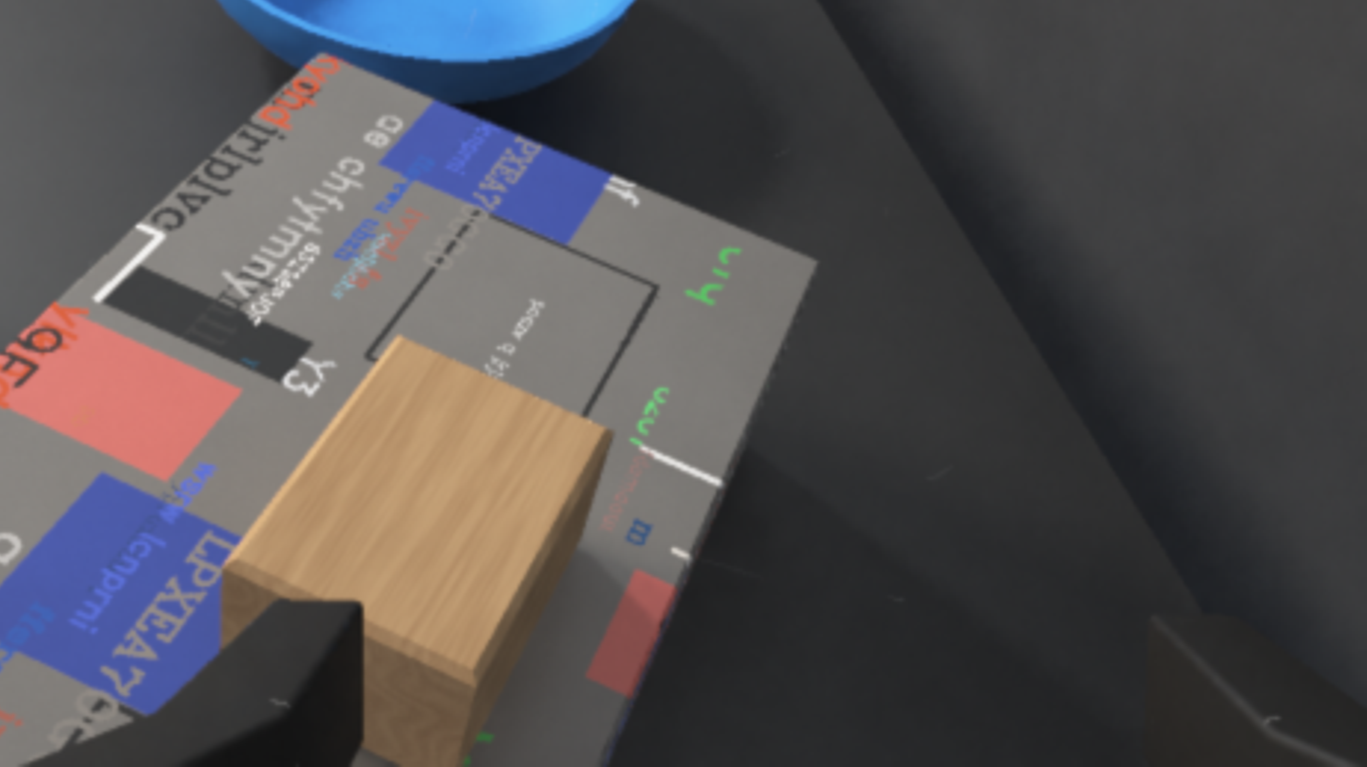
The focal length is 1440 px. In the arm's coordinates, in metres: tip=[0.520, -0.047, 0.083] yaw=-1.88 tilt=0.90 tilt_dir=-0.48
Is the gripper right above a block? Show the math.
Block: pixel (427, 540)
Going straight down, the gripper lands: below the image
Gap right in the image ≈ -0.034 m
Gap up in the image ≈ 0.053 m
Image right, in the arm's axes = (cos(yaw), sin(yaw)) = (cos(-1.88), sin(-1.88)) = (-0.304, -0.953)
Image up, in the arm's axes = (-sin(yaw), cos(yaw)) = (0.953, -0.304)
Move = gap right × image right + gap up × image up = -0.034 × (-0.304, -0.953) + 0.053 × (0.953, -0.304) = (0.061, 0.016) m
New position = tip + move = (0.520, -0.047) + (0.061, 0.016) = (0.581, -0.031) m
Length of the move = √(0.061² + 0.016²) = 0.063 m
Lined up (within 0.02 m)? 0.063 ≥ 0.02, so no
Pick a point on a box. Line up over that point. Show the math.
Box: pixel (220, 389)
Going straight down, the gripper lands: below the image
Gap right in the image ≈ -0.076 m
Gap up in the image ≈ 0.105 m
Image right, in the arm's axes = (cos(yaw), sin(yaw)) = (cos(-1.88), sin(-1.88)) = (-0.304, -0.953)
Image up, in the arm's axes = (-sin(yaw), cos(yaw)) = (0.953, -0.304)
Move = gap right × image right + gap up × image up = -0.076 × (-0.304, -0.953) + 0.105 × (0.953, -0.304) = (0.123, 0.041) m
New position = tip + move = (0.520, -0.047) + (0.123, 0.041) = (0.643, -0.006) m
Length of the move = √(0.123² + 0.041²) = 0.130 m
Lined up already (within 0.02 m)? 0.130 ≥ 0.02, so no
